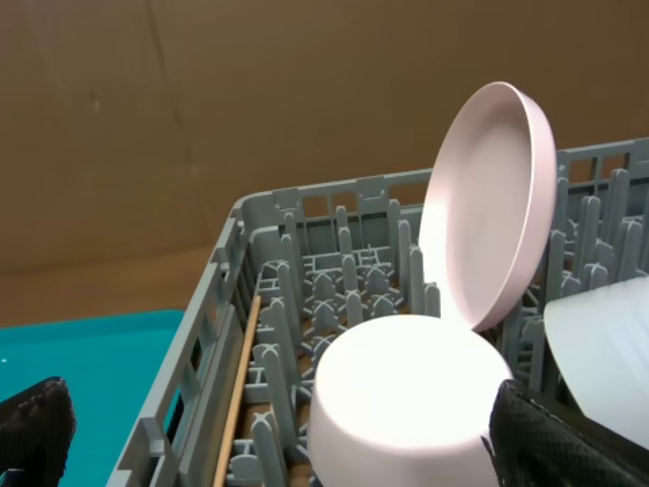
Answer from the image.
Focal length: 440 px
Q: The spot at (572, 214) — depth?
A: 0.492 meters
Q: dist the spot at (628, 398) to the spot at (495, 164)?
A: 0.201 meters
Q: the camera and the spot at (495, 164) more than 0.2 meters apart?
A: Yes
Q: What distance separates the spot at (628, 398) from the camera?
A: 0.187 meters
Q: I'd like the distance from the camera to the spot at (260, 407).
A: 0.338 meters
